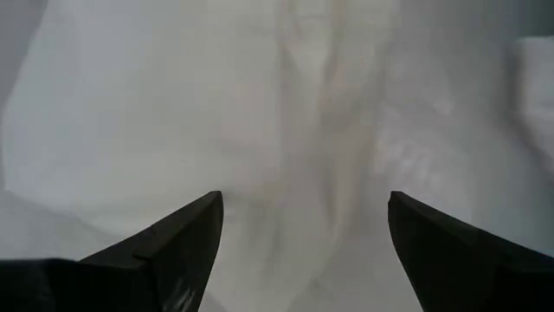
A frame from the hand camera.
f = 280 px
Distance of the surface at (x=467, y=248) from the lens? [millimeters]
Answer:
70 millimeters.
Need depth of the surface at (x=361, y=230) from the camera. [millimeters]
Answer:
147 millimeters.
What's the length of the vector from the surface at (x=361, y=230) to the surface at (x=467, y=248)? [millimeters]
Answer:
78 millimeters.
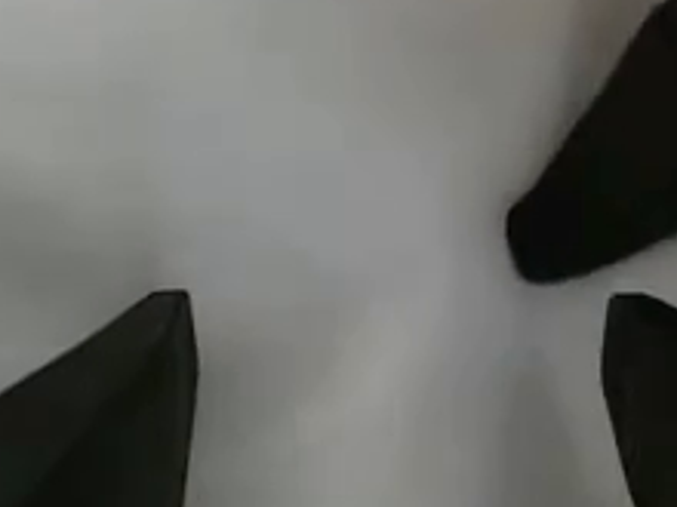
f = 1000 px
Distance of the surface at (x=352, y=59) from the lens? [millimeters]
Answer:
152 millimeters.
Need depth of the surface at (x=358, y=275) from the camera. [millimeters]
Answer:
144 millimeters.
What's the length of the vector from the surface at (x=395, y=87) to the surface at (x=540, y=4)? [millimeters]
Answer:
33 millimeters.
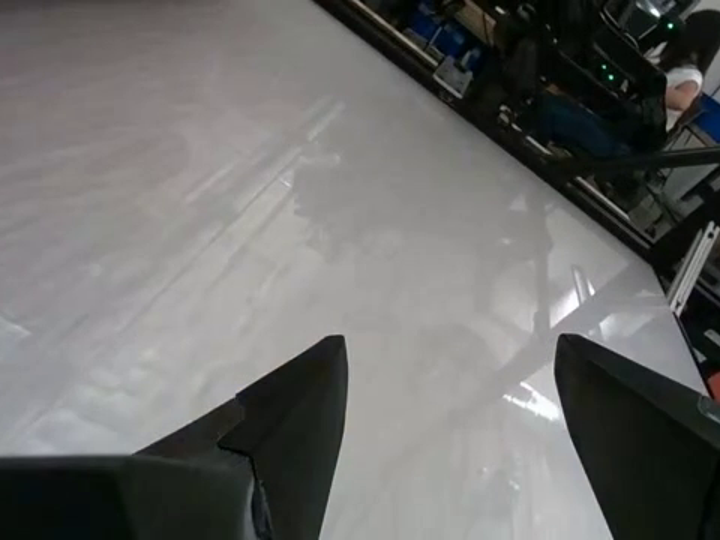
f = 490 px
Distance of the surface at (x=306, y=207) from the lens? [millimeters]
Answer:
345 millimeters.
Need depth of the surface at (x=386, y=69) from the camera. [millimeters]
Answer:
662 millimeters.
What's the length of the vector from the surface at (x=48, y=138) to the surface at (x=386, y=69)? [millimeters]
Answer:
491 millimeters.
